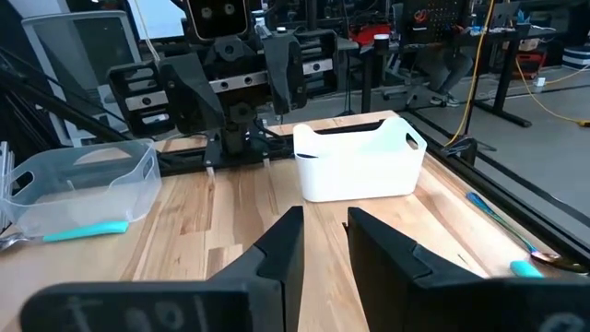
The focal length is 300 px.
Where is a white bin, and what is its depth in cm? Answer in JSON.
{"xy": [359, 161], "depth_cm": 42.5}
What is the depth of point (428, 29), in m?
1.99
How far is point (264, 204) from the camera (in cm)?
47.0
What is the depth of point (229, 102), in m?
0.26
